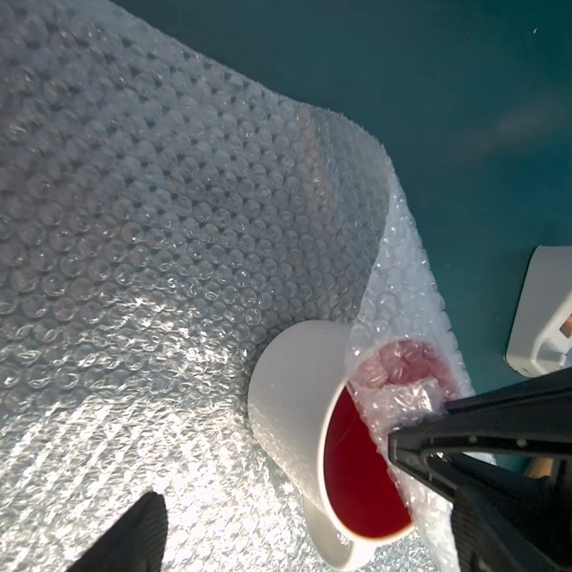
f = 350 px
- What is the Euclidean distance from the gripper fingertips to the mug @ <292, 387>?
A: 9.5 centimeters
B: 6.0 centimeters
- B
